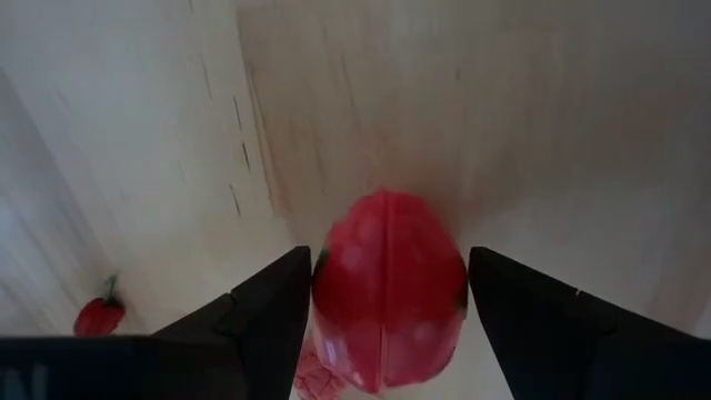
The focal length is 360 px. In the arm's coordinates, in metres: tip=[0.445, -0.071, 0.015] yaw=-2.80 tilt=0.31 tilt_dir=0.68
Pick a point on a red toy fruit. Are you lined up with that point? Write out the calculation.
Red toy fruit: at (391, 272)
Spot straight below the gripper: (391, 266)
Gap right in the image ≈ 0.003 m
Gap up in the image ≈ 0.011 m
Image right, in the arm's axes = (cos(yaw), sin(yaw)) = (cos(-2.80), sin(-2.80)) = (-0.942, -0.335)
Image up, in the arm's axes = (-sin(yaw), cos(yaw)) = (0.335, -0.942)
Move = gap right × image right + gap up × image up = 0.003 × (-0.942, -0.335) + 0.011 × (0.335, -0.942) = (0.001, -0.011) m
Goal = tip + move = (0.445, -0.071) + (0.001, -0.011) = (0.446, -0.082) m
Distance to move = √(0.001² + (-0.011)²) = 0.011 m
Lined up (within 0.02 m)? 0.011 < 0.02, so yes
